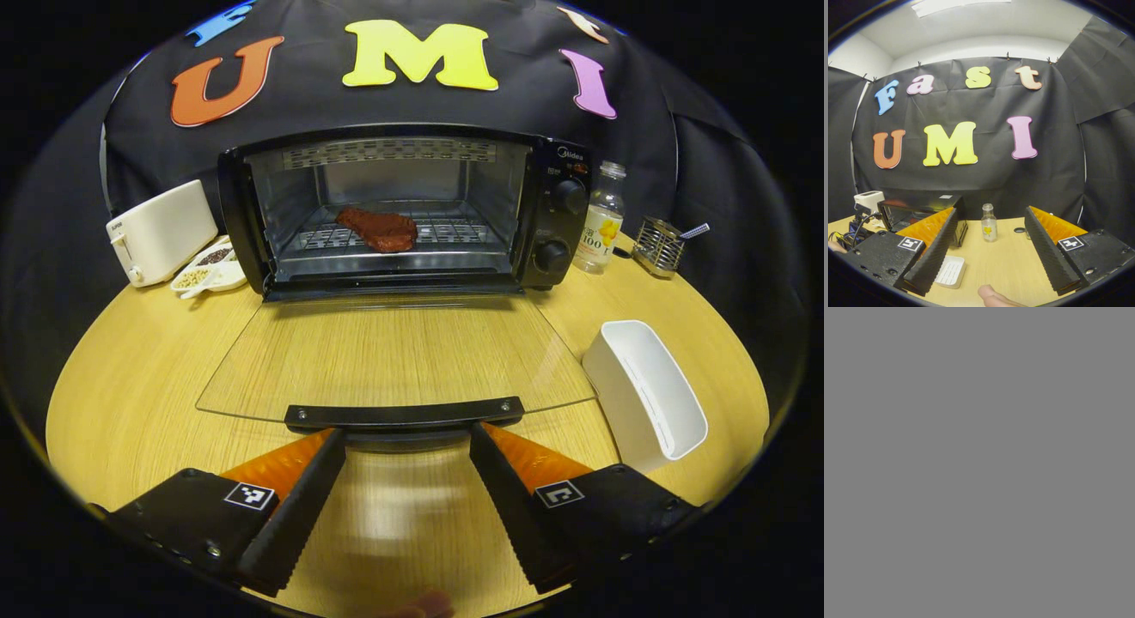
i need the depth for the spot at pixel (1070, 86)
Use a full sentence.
The z-distance from the camera to the spot at pixel (1070, 86) is 72.7 centimetres.
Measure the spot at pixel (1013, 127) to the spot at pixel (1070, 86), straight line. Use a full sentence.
The 3D distance between the spot at pixel (1013, 127) and the spot at pixel (1070, 86) comes to 59.7 centimetres.
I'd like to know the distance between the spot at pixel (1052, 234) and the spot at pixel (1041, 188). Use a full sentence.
The 3D distance between the spot at pixel (1052, 234) and the spot at pixel (1041, 188) comes to 77.0 centimetres.
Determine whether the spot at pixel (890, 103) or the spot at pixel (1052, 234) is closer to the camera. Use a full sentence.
For the spot at pixel (890, 103) versus the spot at pixel (1052, 234), closer to the camera is the spot at pixel (1052, 234).
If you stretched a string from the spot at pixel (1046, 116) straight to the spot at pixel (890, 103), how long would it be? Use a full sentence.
Measured in 3D, the distance from the spot at pixel (1046, 116) to the spot at pixel (890, 103) is 119.4 centimetres.
